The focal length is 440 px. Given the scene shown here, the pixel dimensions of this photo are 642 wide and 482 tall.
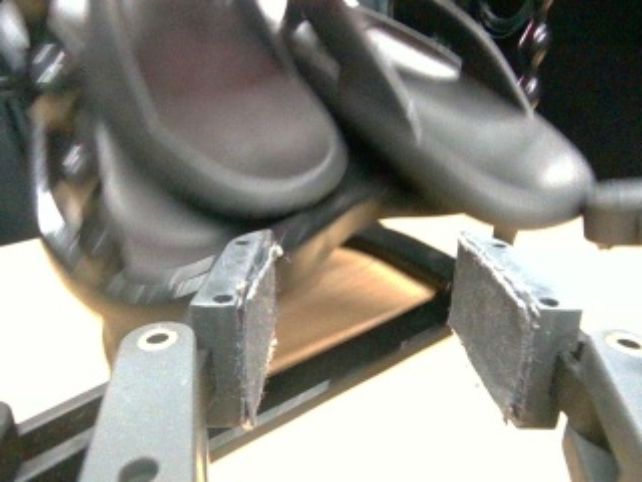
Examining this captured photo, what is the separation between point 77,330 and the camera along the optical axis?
1.031 ft

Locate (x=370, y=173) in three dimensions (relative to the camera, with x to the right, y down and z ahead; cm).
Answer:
(2.6, -3.5, 22.7)

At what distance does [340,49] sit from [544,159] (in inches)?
4.43

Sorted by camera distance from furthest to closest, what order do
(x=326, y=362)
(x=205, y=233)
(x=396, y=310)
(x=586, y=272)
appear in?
(x=586, y=272)
(x=396, y=310)
(x=326, y=362)
(x=205, y=233)

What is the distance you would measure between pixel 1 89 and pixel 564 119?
1407 mm

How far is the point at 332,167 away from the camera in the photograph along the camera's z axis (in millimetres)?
206

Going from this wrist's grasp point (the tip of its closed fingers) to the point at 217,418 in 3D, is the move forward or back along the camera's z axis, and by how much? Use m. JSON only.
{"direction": "back", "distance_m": 0.035}

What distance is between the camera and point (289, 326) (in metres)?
0.309

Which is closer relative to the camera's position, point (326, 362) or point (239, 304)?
point (239, 304)

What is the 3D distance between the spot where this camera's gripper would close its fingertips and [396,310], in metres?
0.218

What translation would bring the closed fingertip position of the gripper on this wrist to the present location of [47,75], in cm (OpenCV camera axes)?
(-9.0, -5.6, 1.3)

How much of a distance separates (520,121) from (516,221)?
7.0 cm

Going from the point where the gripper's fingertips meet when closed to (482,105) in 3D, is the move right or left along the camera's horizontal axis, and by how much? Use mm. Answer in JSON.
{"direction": "right", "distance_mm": 78}

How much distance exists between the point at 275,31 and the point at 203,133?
8.2 cm

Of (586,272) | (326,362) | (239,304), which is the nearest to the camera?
(239,304)

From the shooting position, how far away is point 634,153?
43.90 inches

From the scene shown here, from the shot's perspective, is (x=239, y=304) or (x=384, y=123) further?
(x=384, y=123)

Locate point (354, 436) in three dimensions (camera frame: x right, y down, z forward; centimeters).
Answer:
(1.7, 10.1, 22.4)

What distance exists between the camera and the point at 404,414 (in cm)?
23.6

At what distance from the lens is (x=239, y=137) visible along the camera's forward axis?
20.9cm

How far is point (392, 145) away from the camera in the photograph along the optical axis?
213mm

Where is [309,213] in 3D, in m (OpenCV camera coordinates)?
(-0.005, -0.012, 0.197)

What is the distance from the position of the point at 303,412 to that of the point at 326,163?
5.32 inches

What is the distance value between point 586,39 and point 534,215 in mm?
1253

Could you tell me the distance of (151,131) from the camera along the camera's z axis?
0.193 meters

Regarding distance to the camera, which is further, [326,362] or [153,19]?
[326,362]

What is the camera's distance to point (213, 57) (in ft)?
0.754
